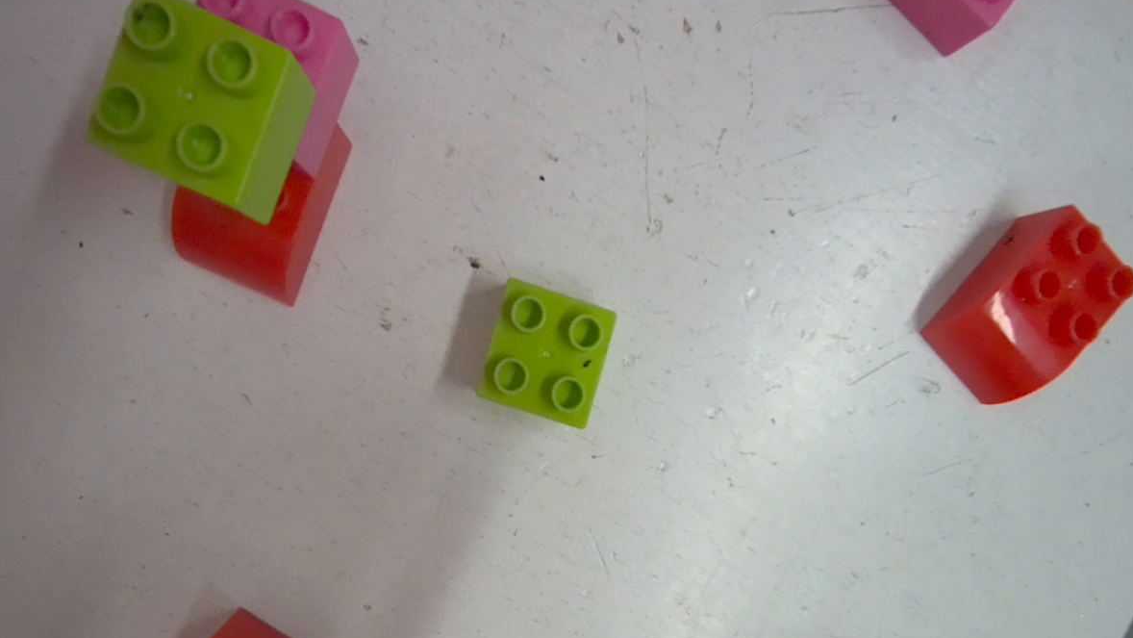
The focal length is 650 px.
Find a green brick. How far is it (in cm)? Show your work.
Location: (207, 93)
Edges: (168, 178), (239, 27)
Span in pixels = √((239 - 168)² + (178 - 27)²) = 167 px
Real span ≈ 3.1 cm
Distance from the camera = focal length · real span / span in pixels = 650 · 3.1 / 167 = 12.1 cm
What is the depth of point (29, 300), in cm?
18.0
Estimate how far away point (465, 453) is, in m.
0.193
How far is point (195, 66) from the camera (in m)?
0.127
